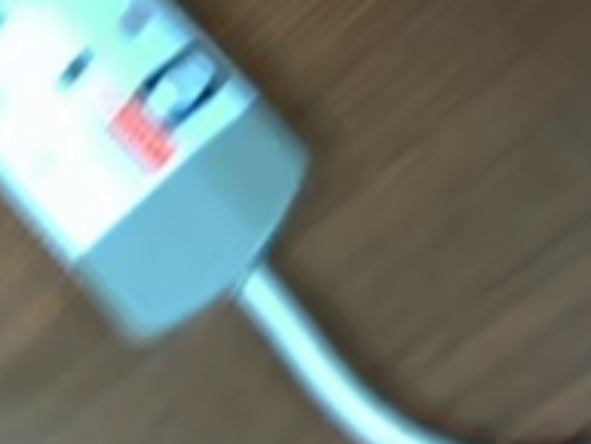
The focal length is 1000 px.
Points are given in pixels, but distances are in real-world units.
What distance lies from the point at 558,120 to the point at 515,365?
68mm

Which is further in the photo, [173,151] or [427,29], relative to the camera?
[427,29]

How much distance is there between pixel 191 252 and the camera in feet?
0.882

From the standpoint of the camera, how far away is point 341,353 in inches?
11.36

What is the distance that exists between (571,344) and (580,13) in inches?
3.54

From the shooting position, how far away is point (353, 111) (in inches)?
11.47

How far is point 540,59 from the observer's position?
29.2cm

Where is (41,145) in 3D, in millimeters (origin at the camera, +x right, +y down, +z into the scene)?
(-70, -21, 269)

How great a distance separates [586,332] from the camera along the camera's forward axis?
0.949ft

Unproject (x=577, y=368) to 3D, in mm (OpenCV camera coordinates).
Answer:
(73, 39, 289)

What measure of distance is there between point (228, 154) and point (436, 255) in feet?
0.213

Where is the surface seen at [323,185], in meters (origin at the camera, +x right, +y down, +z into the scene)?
(0.006, -0.010, 0.291)

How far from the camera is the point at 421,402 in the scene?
0.945 feet

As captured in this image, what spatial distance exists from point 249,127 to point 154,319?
2.31 inches

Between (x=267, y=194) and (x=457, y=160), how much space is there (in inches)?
2.14

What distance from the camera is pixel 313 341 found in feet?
0.930

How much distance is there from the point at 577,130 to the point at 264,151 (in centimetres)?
8.5

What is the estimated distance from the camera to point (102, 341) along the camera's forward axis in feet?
0.947

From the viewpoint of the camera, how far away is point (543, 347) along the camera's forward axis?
289 millimetres
